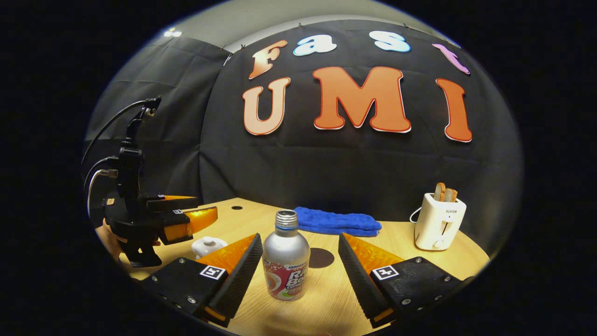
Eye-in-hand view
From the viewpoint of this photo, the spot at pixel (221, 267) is eight centimetres away.
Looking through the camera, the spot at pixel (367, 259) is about nine centimetres away.
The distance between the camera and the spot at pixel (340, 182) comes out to fifty-four centimetres.
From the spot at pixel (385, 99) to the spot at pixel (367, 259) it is fifty-four centimetres.
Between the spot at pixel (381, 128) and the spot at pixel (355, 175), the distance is twenty-one centimetres.
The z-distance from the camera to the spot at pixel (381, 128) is forty-three centimetres.
